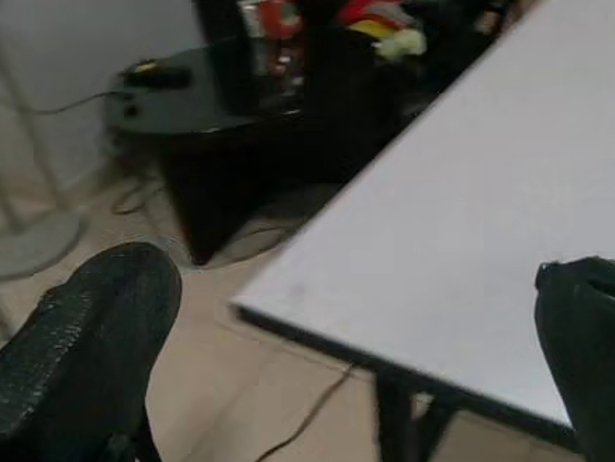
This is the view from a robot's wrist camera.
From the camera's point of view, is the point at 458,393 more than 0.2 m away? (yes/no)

Yes

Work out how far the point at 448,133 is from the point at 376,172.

0.086 m

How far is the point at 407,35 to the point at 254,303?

1.048 m

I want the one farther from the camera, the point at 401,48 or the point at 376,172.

The point at 401,48

